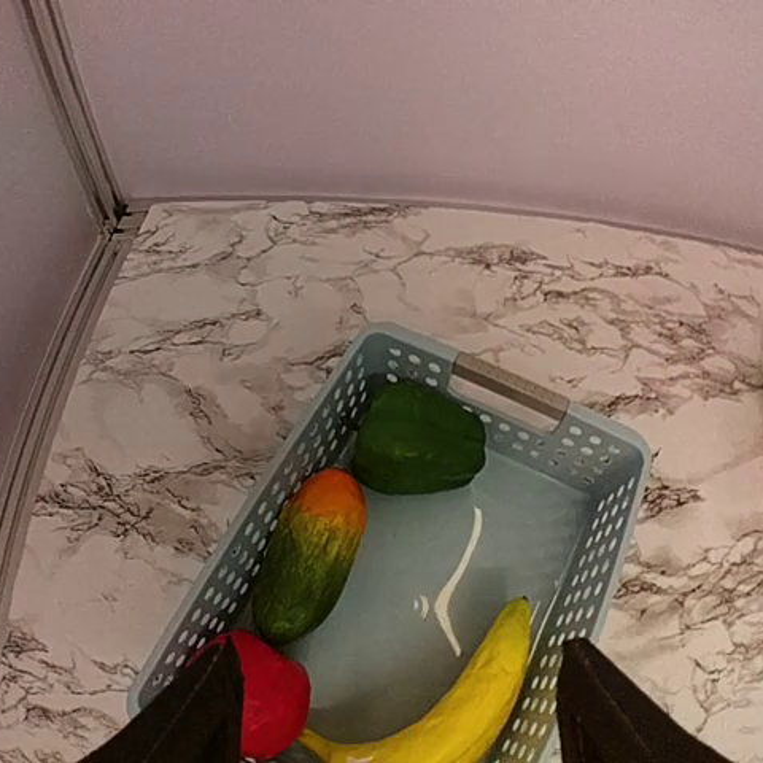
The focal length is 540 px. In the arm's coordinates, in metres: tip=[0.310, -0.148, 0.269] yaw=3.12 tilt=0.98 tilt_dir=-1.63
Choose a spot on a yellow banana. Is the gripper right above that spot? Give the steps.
Yellow banana: pixel (463, 724)
Where the gripper would land: (379, 684)
Offset right in the picture ≈ 0.044 m
Offset up in the picture ≈ -0.024 m
Picture right, in the arm's axes = (cos(yaw), sin(yaw)) = (cos(3.12), sin(3.12)) = (-1.000, 0.022)
Picture up, in the arm's axes = (-sin(yaw), cos(yaw)) = (-0.022, -1.000)
Move = offset right × picture right + offset up × picture up = 0.044 × (-1.000, 0.022) + (-0.024) × (-0.022, -1.000) = (-0.043, 0.025) m
Target = tip + move = (0.310, -0.148) + (-0.043, 0.025) = (0.267, -0.123) m
Length of the move = √((-0.043)² + 0.025²) = 0.050 m
Lined up (within 0.02 m)? 0.050 ≥ 0.02, so no
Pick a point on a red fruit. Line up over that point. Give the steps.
Red fruit: pixel (278, 692)
Where the gripper would land: (379, 684)
Offset right in the picture ≈ -0.055 m
Offset up in the picture ≈ -0.007 m
Picture right, in the arm's axes = (cos(yaw), sin(yaw)) = (cos(3.12), sin(3.12)) = (-1.000, 0.022)
Picture up, in the arm's axes = (-sin(yaw), cos(yaw)) = (-0.022, -1.000)
Move = offset right × picture right + offset up × picture up = -0.055 × (-1.000, 0.022) + (-0.007) × (-0.022, -1.000) = (0.055, 0.006) m
Target = tip + move = (0.310, -0.148) + (0.055, 0.006) = (0.365, -0.142) m
Length of the move = √(0.055² + 0.006²) = 0.055 m
Lined up before the move (within 0.02 m)? 0.055 ≥ 0.02, so no
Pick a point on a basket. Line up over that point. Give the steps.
Basket: pixel (539, 528)
Where the gripper would land: (379, 684)
Offset right in the picture ≈ 0.116 m
Offset up in the picture ≈ 0.108 m
Picture right, in the arm's axes = (cos(yaw), sin(yaw)) = (cos(3.12), sin(3.12)) = (-1.000, 0.022)
Picture up, in the arm's axes = (-sin(yaw), cos(yaw)) = (-0.022, -1.000)
Move = offset right × picture right + offset up × picture up = 0.116 × (-1.000, 0.022) + 0.108 × (-0.022, -1.000) = (-0.118, -0.105) m
Target = tip + move = (0.310, -0.148) + (-0.118, -0.105) = (0.192, -0.253) m
Length of the move = √((-0.118)² + (-0.105)²) = 0.158 m
Lined up before the move (within 0.02 m)? 0.158 ≥ 0.02, so no
